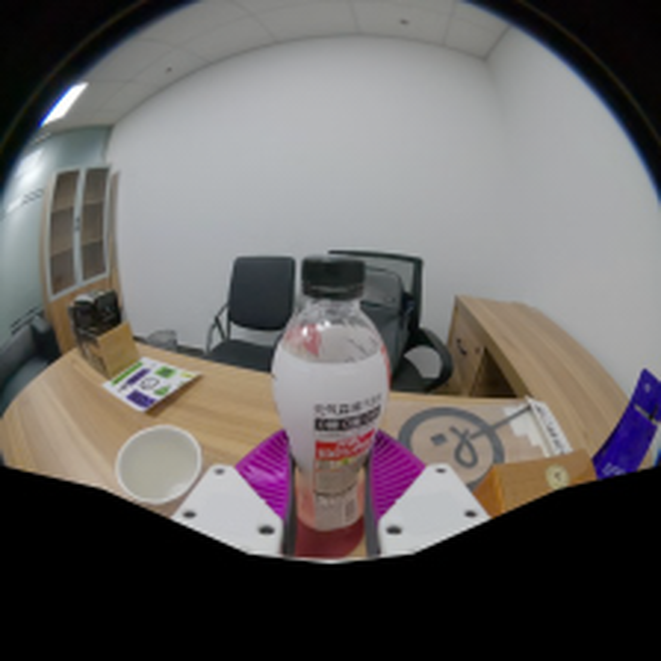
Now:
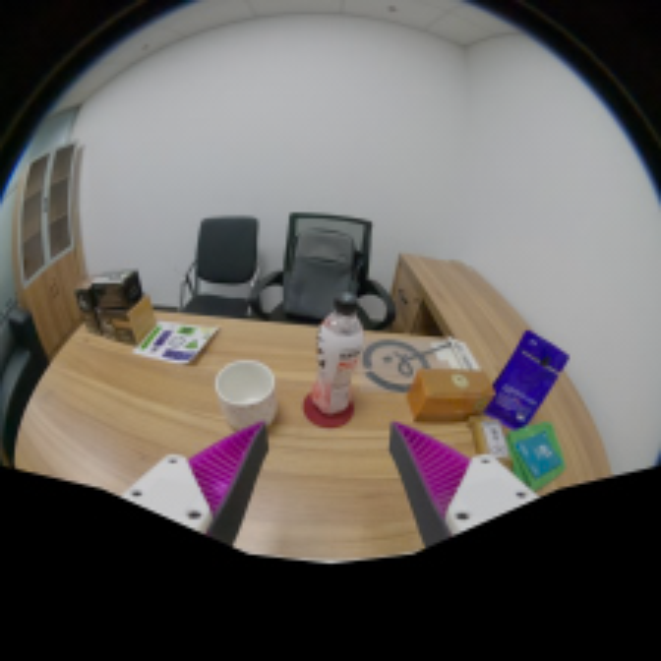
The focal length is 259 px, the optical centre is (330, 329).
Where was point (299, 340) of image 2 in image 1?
hidden
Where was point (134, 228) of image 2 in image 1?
[169, 264]
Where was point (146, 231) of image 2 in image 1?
[181, 268]
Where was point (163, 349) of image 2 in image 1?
[131, 389]
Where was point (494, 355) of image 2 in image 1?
[581, 418]
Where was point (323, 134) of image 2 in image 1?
[362, 164]
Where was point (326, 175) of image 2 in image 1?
[369, 211]
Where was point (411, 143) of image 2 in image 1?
[457, 170]
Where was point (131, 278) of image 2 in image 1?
[104, 298]
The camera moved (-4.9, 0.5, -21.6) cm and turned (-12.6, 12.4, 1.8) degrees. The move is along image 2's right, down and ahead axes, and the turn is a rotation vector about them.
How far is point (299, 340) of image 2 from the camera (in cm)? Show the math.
Match in image 1: hidden, so can't triangulate
Estimated depth ≈ 59.3 cm
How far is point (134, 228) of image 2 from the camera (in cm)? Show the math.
Match in image 1: (169, 264)
Lens distortion: too large to triangulate
Estimated depth ≈ 142.0 cm
